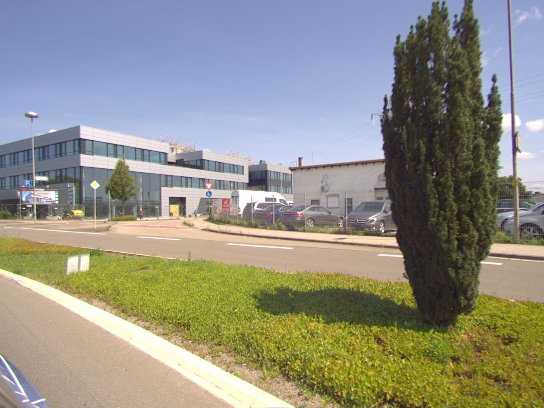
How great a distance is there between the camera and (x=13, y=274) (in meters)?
7.93

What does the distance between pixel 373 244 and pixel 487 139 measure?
9.29 m

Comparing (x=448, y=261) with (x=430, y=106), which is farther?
(x=448, y=261)

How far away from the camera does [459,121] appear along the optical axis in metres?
3.10

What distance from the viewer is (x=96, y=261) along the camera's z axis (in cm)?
970

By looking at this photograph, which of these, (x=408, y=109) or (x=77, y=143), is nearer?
(x=408, y=109)

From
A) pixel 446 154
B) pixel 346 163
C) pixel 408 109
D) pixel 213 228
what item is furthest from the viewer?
pixel 346 163

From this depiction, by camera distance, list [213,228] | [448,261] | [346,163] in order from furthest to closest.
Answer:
[346,163], [213,228], [448,261]

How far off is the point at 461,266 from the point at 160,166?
6645cm

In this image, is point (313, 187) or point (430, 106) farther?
point (313, 187)

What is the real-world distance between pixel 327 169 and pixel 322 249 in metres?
28.0

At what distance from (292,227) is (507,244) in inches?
374

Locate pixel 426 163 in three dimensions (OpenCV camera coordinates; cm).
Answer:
(149, -38, 323)

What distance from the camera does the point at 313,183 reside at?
130 ft

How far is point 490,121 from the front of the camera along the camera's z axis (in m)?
3.17

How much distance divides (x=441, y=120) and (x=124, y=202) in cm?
4092

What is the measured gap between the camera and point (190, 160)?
79.6 m

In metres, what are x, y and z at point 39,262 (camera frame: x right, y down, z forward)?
(-6.19, 1.51, 9.17)

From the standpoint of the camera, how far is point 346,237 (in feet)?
47.7

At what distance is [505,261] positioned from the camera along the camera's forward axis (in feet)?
27.4

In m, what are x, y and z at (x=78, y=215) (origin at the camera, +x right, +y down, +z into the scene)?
(-26.83, 1.52, 47.70)

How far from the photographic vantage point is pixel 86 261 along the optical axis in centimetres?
963

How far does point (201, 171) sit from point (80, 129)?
27330mm
